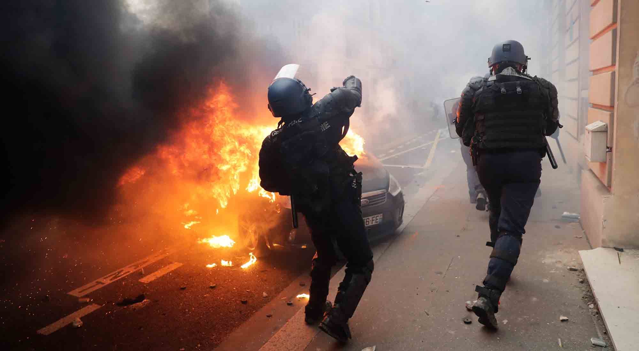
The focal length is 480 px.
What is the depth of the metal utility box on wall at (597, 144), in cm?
446.5
